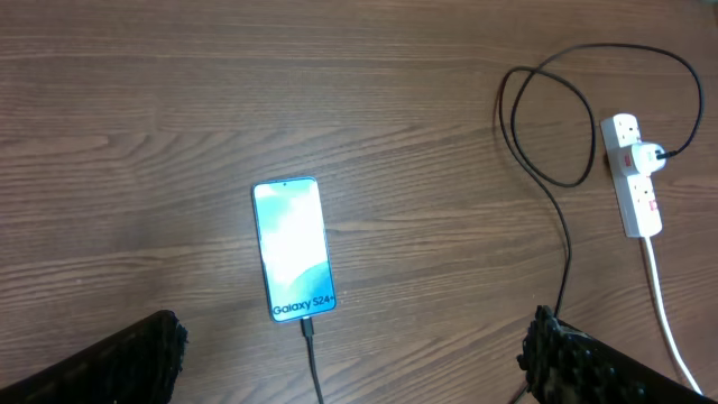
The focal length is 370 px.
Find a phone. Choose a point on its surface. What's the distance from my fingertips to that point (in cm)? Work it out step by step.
Where the fingertips would meet: at (356, 331), depth ≈ 9.5 cm
Phone: at (287, 205), depth ≈ 42.3 cm
Ahead = object depth − fingertip depth = 42.3 − 9.5 = 32.8 cm
Right of the fingertips ≈ -8.3 cm
Down from the fingertips ≈ -3.0 cm
Distance = √(ahead² + right² + down²) = √(32.8² + (-8.3)² + (-3.0)²) = 34.0 cm
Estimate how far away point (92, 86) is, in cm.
38.2
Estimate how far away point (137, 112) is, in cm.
39.2
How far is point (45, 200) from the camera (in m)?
0.355
